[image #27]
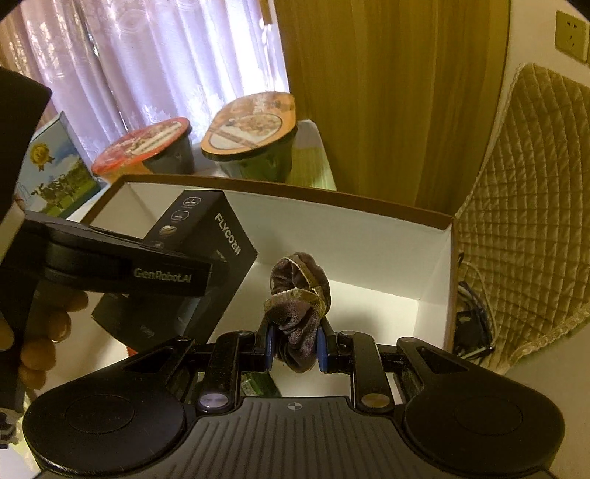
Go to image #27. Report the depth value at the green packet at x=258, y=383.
20.1 centimeters
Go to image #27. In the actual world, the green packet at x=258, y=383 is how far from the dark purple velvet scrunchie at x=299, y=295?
12.6 centimeters
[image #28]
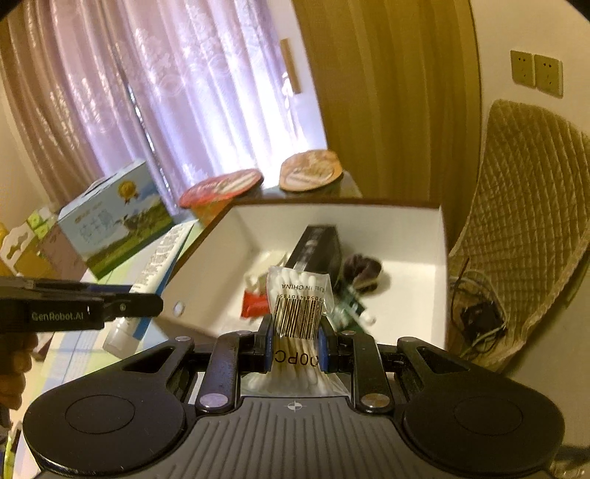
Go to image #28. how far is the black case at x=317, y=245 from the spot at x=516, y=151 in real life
55.9 centimeters
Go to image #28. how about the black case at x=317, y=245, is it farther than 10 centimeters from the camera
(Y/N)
Y
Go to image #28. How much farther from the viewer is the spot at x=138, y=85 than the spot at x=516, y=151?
62.8 centimeters
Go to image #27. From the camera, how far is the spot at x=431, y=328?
16.1 centimeters
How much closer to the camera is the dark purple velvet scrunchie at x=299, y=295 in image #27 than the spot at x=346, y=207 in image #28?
26.5 centimeters
